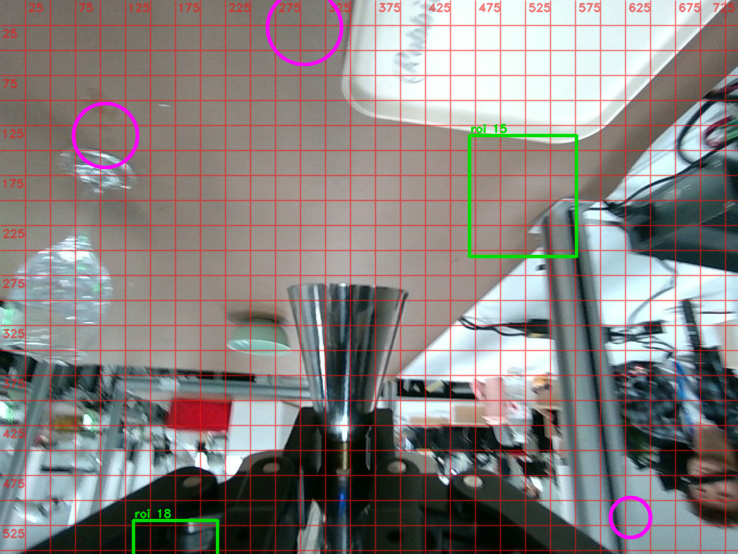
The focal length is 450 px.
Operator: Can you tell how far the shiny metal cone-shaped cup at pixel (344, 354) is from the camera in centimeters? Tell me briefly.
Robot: It's about 13 centimetres away.
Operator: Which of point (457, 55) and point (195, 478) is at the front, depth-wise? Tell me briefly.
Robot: Looks like point (195, 478).
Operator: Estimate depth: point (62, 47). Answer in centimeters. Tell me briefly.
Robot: Around 33 centimetres.
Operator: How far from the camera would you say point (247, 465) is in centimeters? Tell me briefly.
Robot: Roughly 13 centimetres from the viewpoint.
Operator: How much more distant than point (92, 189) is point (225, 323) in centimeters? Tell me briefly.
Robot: Looks like 50 centimetres.
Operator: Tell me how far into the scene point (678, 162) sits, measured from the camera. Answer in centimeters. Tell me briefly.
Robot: Somewhere near 45 centimetres.
